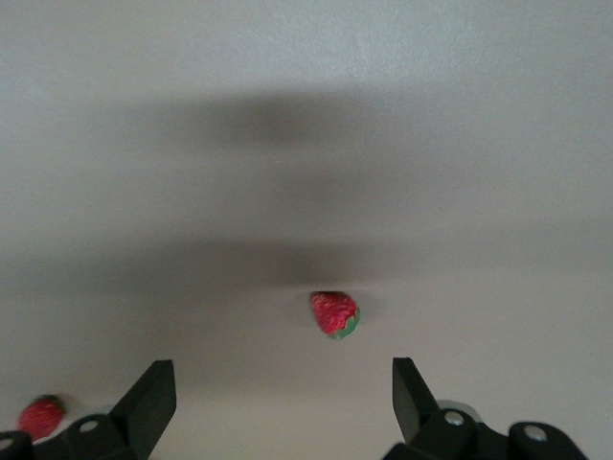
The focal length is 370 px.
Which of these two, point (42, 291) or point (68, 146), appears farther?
point (42, 291)

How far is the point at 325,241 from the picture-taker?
10.76 inches

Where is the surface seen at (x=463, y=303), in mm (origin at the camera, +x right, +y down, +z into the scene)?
(121, 56, 289)

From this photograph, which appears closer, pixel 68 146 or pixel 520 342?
pixel 68 146

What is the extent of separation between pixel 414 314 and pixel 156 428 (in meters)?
0.21

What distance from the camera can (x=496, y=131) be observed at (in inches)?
9.45

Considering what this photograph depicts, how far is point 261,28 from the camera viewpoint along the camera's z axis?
0.728 feet

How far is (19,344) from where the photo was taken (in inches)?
12.41

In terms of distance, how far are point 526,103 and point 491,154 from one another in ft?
0.12

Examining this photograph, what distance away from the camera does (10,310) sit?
302 mm

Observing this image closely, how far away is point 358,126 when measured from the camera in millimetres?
242

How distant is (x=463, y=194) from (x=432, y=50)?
0.10 meters

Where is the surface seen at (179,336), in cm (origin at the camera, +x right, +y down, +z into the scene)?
(-10.8, 8.8, 30.9)

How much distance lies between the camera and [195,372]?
12.70 inches

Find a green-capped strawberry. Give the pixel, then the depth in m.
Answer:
[334, 312], 0.275 m

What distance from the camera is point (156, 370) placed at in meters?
0.14

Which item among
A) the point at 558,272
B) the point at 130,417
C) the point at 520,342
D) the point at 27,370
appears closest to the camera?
the point at 130,417

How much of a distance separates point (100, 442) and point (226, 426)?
28.1cm
